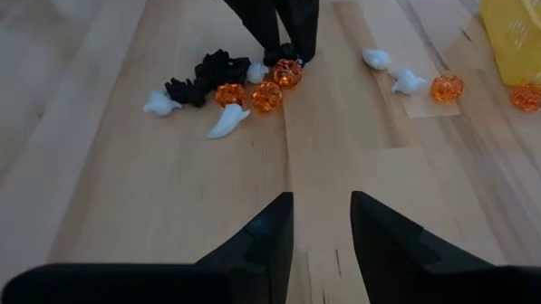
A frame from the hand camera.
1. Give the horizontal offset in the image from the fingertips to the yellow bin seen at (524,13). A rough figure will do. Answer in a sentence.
That's 6 inches to the right.
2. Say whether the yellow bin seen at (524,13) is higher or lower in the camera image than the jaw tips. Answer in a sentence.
The yellow bin seen at (524,13) is higher in the camera image.
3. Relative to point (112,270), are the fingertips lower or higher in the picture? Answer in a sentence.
The fingertips are higher in the picture.
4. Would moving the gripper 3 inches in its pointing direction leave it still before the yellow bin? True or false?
True
